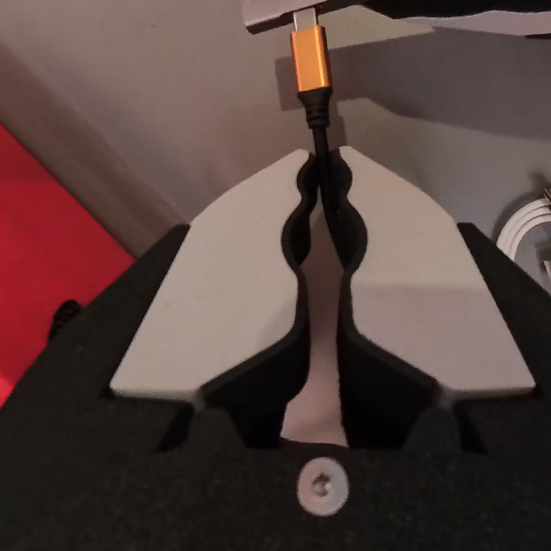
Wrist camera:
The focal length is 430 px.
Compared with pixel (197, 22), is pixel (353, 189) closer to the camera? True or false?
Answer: true
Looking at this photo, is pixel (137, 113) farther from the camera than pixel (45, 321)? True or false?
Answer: true
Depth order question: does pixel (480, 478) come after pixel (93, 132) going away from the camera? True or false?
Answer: false
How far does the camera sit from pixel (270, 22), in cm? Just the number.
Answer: 13.0
